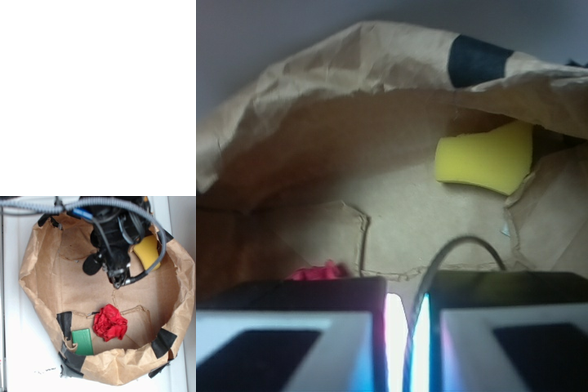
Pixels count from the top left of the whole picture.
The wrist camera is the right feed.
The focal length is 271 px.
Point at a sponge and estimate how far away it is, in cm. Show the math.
Position in the image: (485, 157)
Endpoints: (438, 142), (532, 162)
Size in the image = sqrt((532 - 438)**2 + (162 - 142)**2) = 96 px
True size ~ 5.2 cm
Depth = focal length * true size / size in the image = 271 * 5.2 / 96 = 14.7 cm
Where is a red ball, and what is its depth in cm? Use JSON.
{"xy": [320, 270], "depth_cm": 16.1}
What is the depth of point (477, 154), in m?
0.150
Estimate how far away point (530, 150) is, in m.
0.144
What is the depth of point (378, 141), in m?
0.182
